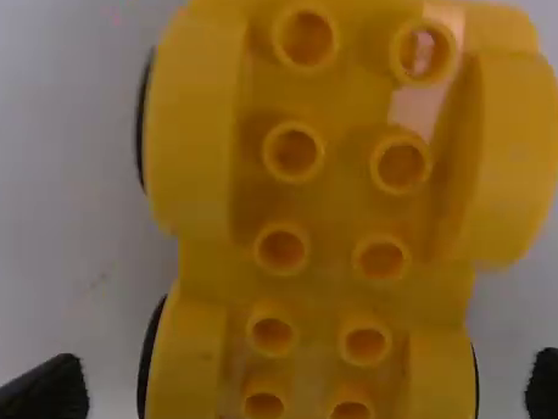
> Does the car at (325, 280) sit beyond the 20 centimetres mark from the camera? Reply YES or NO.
NO
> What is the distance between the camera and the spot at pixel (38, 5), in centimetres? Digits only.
8.9
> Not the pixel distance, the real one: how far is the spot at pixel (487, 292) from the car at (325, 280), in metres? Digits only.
0.049
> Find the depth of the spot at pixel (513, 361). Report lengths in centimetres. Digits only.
11.2
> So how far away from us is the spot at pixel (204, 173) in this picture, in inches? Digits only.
2.6
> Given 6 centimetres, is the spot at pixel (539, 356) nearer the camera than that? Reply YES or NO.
NO
